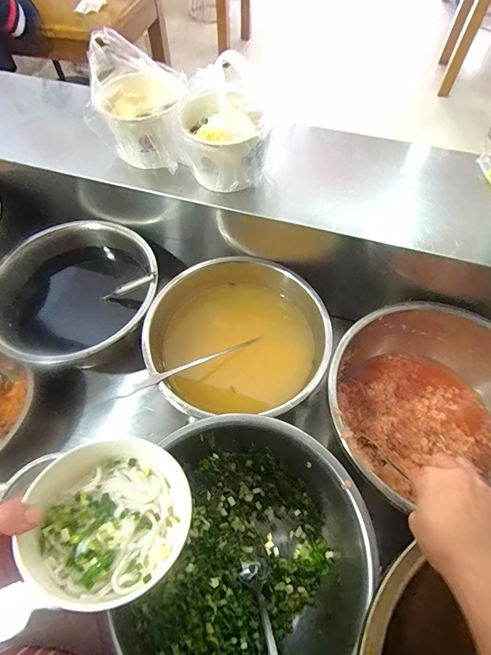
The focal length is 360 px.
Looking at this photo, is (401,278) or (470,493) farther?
(401,278)

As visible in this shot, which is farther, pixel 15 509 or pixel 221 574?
pixel 221 574

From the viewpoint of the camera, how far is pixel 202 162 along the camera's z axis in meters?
0.51

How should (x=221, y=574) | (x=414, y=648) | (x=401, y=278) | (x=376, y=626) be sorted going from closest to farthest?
(x=376, y=626), (x=414, y=648), (x=221, y=574), (x=401, y=278)

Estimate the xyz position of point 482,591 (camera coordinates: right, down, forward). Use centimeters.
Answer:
(16.7, 18.6, 25.7)

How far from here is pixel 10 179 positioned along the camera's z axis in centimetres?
70.3

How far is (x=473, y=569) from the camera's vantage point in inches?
10.44

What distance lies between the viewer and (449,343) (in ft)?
1.97

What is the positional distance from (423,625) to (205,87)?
2.131 ft

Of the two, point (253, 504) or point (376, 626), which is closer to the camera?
point (376, 626)

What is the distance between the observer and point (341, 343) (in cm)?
51.4

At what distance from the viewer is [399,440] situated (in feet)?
1.80

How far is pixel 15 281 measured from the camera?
2.180 ft

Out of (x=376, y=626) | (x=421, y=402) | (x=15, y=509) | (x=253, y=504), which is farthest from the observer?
(x=421, y=402)

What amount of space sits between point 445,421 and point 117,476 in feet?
1.58

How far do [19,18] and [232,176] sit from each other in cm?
142.0

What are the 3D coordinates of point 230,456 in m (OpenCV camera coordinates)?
(-0.021, 0.183, 0.514)

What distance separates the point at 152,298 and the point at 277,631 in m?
0.47

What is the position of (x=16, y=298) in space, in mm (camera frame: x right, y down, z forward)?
(-433, -55, 684)

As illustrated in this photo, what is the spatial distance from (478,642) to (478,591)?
0.03 metres

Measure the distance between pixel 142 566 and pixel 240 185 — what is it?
48.4 centimetres

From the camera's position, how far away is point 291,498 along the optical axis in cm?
50.2

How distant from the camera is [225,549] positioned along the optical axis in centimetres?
45.8
